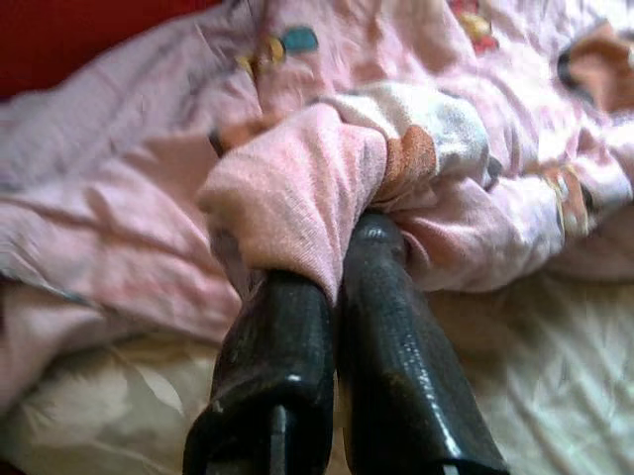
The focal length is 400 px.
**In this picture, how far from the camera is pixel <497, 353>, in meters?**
0.282

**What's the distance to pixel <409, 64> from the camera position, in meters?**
0.466

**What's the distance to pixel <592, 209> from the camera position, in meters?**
0.241

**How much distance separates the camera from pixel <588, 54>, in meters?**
0.440

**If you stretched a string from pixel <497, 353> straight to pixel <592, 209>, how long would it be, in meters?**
0.117

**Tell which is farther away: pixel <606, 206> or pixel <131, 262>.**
pixel <131, 262>

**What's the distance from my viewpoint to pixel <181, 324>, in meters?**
0.288

